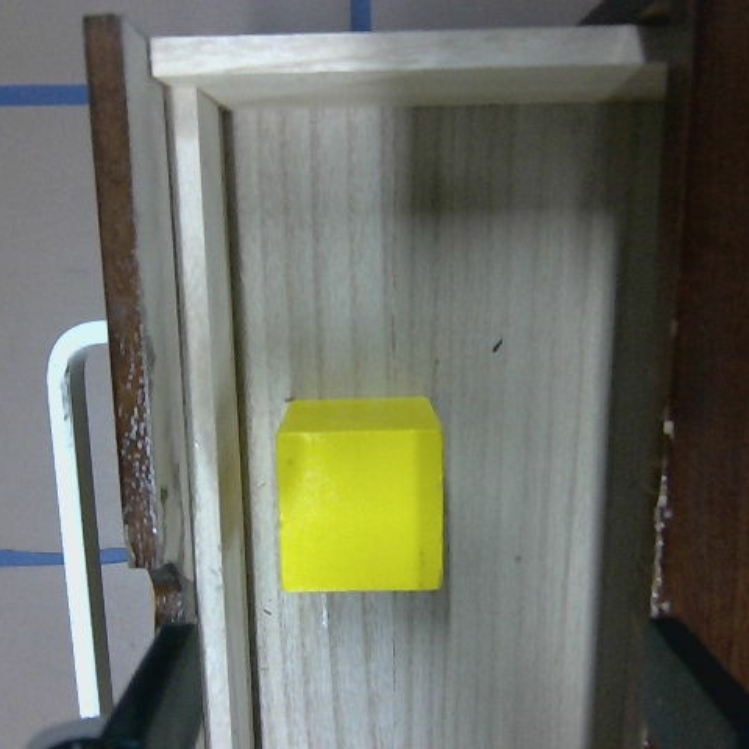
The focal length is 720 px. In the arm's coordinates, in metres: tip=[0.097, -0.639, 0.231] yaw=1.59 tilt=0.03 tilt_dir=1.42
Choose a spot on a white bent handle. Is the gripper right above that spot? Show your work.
White bent handle: at (64, 373)
Going straight down, the gripper lands at: (395, 544)
Gap right in the image ≈ -0.101 m
Gap up in the image ≈ 0.053 m
Image right, in the arm's axes = (cos(yaw), sin(yaw)) = (cos(1.59), sin(1.59)) = (-0.019, 1.000)
Image up, in the arm's axes = (-sin(yaw), cos(yaw)) = (-1.000, -0.019)
Move = gap right × image right + gap up × image up = -0.101 × (-0.019, 1.000) + 0.053 × (-1.000, -0.019) = (-0.051, -0.102) m
New position = tip + move = (0.097, -0.639) + (-0.051, -0.102) = (0.046, -0.741) m
Length of the move = √((-0.051)² + (-0.102)²) = 0.114 m
Lined up (within 0.02 m)? 0.114 ≥ 0.02, so no
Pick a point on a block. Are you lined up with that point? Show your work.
Block: at (359, 461)
Going straight down, the gripper lands at: (395, 544)
Gap right in the image ≈ -0.010 m
Gap up in the image ≈ 0.027 m
Image right, in the arm's axes = (cos(yaw), sin(yaw)) = (cos(1.59), sin(1.59)) = (-0.019, 1.000)
Image up, in the arm's axes = (-sin(yaw), cos(yaw)) = (-1.000, -0.019)
Move = gap right × image right + gap up × image up = -0.010 × (-0.019, 1.000) + 0.027 × (-1.000, -0.019) = (-0.027, -0.011) m
New position = tip + move = (0.097, -0.639) + (-0.027, -0.011) = (0.070, -0.650) m
Length of the move = √((-0.027)² + (-0.011)²) = 0.029 m
Lined up (within 0.02 m)? 0.029 ≥ 0.02, so no
